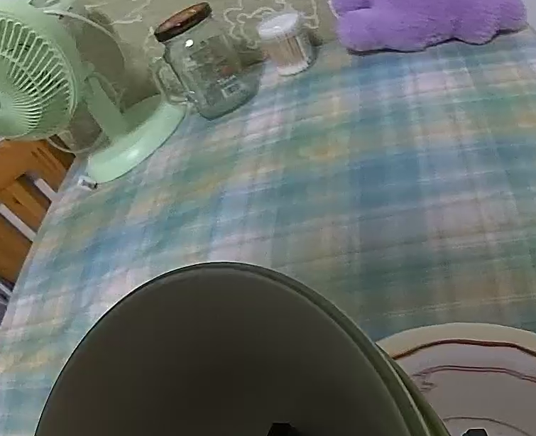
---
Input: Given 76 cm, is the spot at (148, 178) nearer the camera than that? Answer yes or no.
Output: yes
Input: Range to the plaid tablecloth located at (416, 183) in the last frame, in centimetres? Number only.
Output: 33.8
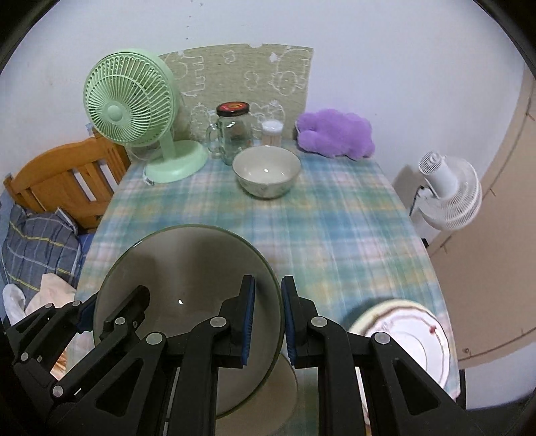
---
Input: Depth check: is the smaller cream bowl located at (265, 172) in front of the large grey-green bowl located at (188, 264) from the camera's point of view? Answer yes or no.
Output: no
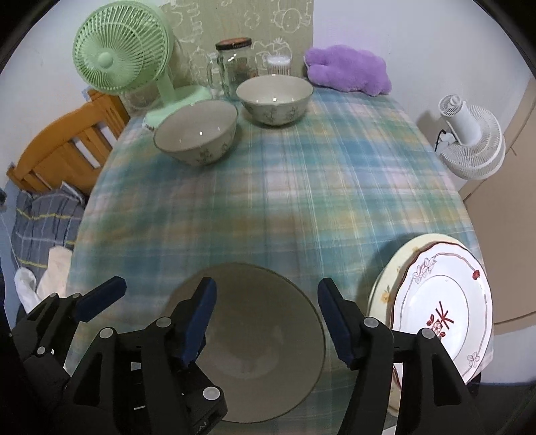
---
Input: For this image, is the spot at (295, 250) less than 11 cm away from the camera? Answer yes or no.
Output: no
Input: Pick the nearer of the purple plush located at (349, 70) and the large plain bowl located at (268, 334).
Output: large plain bowl
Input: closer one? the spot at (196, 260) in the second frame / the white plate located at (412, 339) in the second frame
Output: spot at (196, 260) in the second frame
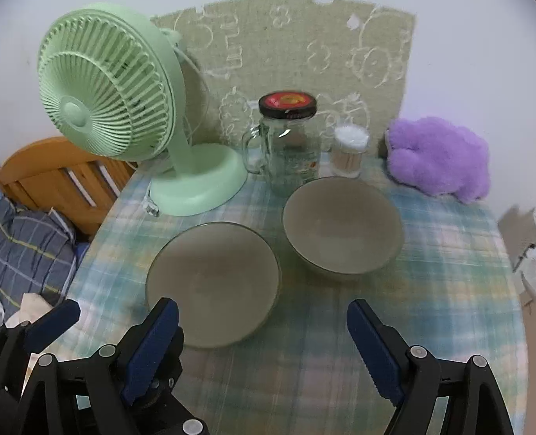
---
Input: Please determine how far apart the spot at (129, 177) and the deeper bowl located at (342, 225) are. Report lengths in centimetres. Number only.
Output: 48.3
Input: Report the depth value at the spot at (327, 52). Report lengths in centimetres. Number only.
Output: 29.7
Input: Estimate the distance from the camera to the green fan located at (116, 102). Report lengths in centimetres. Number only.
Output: 16.4
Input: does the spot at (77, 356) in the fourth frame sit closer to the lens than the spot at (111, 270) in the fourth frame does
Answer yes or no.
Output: yes
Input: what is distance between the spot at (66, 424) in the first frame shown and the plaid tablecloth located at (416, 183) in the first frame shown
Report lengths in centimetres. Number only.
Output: 30.3
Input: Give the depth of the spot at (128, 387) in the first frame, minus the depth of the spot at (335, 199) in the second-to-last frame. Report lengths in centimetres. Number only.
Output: -13.9
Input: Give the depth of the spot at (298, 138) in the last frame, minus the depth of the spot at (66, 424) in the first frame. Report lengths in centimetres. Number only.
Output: 16.8
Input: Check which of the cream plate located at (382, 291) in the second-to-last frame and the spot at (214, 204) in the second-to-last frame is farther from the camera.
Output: spot at (214, 204) in the second-to-last frame
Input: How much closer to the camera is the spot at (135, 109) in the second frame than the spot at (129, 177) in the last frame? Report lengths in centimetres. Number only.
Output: 25.0
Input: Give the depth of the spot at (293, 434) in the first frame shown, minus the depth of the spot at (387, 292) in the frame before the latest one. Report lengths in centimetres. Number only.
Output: -5.8
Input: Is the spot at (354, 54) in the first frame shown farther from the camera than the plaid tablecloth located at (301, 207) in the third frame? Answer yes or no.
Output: yes
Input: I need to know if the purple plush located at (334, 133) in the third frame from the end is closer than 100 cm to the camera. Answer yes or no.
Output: yes
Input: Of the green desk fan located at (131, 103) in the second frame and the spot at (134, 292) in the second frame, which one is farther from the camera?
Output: green desk fan located at (131, 103) in the second frame
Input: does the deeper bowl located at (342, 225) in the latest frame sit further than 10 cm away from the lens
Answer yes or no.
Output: yes
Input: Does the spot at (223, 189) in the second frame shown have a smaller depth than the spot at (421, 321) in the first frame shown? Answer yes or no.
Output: no
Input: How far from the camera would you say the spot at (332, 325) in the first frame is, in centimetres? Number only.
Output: 8.6
